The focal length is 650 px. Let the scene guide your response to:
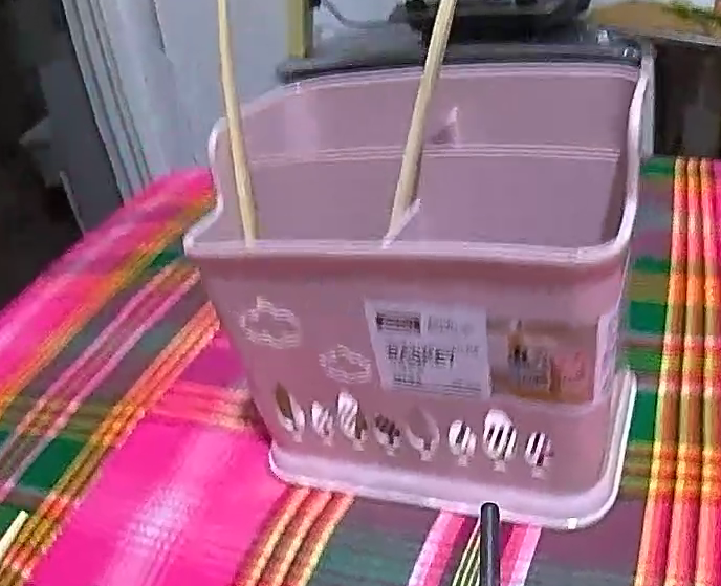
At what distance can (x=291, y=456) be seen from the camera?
26.3 centimetres

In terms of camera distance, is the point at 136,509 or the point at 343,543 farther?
the point at 136,509

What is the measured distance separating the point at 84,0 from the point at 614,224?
4.127 feet

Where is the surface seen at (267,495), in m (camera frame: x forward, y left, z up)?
(0.260, 0.040, -0.082)

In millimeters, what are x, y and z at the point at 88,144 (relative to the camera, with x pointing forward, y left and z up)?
(1794, 818, 484)

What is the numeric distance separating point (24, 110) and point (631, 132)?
3163 millimetres

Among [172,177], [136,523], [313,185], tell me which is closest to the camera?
[313,185]

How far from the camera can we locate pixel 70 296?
1.628ft

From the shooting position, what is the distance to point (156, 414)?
327 millimetres

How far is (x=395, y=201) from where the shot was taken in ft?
0.717

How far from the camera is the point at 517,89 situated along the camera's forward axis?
0.235 m

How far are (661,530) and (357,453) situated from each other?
119 millimetres

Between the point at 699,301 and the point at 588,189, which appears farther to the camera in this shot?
the point at 699,301

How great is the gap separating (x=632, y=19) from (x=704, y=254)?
827 millimetres

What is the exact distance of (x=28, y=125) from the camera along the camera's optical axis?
271.6 centimetres

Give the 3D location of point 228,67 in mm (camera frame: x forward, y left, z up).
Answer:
(235, 52, 88)

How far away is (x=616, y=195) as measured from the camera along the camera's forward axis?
0.188 m

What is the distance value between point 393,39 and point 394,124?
1.184 m

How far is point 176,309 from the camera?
422 millimetres

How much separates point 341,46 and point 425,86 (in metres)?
1.274

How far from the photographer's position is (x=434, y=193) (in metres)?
0.219

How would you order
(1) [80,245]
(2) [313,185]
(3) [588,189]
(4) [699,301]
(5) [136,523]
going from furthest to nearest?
(1) [80,245] > (4) [699,301] > (5) [136,523] > (2) [313,185] > (3) [588,189]

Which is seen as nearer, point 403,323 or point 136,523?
point 403,323
